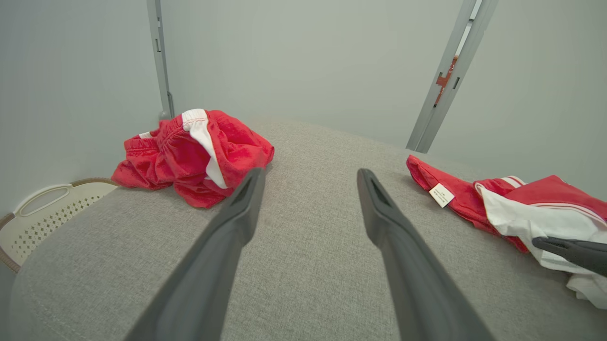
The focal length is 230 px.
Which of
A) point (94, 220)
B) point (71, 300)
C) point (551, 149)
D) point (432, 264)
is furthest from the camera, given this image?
point (551, 149)

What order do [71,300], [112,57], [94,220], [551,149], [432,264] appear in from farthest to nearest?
1. [551,149]
2. [112,57]
3. [94,220]
4. [71,300]
5. [432,264]

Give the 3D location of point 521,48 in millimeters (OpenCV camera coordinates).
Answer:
(598, -313, 601)

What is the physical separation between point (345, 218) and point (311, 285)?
0.305 ft

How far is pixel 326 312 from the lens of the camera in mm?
196

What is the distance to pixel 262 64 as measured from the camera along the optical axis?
2.716 ft

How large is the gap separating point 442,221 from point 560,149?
741 millimetres

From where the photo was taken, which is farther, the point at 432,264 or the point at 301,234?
the point at 301,234

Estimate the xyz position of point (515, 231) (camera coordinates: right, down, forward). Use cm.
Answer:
(24.2, 7.9, 25.5)

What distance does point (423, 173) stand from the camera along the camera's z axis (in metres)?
0.328

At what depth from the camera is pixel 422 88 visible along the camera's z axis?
721 mm

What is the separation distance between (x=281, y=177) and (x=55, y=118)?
547mm

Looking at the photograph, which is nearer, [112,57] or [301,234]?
[301,234]

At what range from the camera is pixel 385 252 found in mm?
75

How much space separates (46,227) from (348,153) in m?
0.707

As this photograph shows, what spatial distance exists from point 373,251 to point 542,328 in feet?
0.537

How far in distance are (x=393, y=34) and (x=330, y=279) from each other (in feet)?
2.353

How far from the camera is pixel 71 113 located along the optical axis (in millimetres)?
507

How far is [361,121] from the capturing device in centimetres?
82.4

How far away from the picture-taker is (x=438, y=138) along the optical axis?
773 mm

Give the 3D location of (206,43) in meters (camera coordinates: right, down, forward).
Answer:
(-0.357, -0.445, 0.848)

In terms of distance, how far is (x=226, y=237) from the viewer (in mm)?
72
